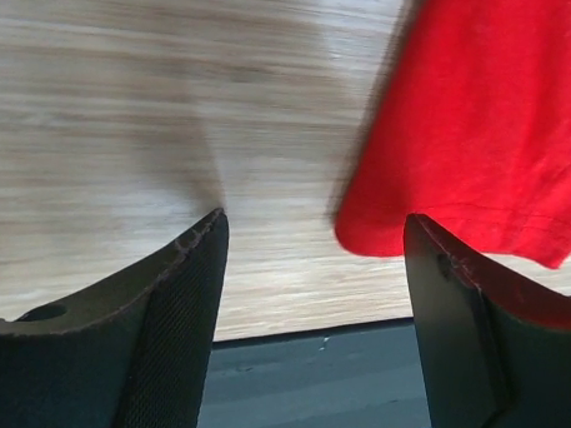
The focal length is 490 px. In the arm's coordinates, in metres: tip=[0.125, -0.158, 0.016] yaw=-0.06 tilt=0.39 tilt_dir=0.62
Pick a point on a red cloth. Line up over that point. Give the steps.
Red cloth: at (555, 107)
Going straight down, the gripper lands at: (310, 200)
Error right in the picture ≈ 0.083 m
Error up in the picture ≈ 0.023 m
Picture right, in the arm's axes = (cos(yaw), sin(yaw)) = (cos(-0.06), sin(-0.06)) = (0.998, -0.060)
Picture up, in the arm's axes = (-sin(yaw), cos(yaw)) = (0.060, 0.998)
Move = error right * picture right + error up * picture up = 0.083 * (0.998, -0.060) + 0.023 * (0.060, 0.998) = (0.084, 0.018) m
Goal = tip + move = (0.125, -0.158) + (0.084, 0.018) = (0.209, -0.140) m
Length of the move = sqrt(0.084^2 + 0.018^2) = 0.086 m
Lined up to begin with (within 0.02 m)? 0.086 >= 0.02, so no
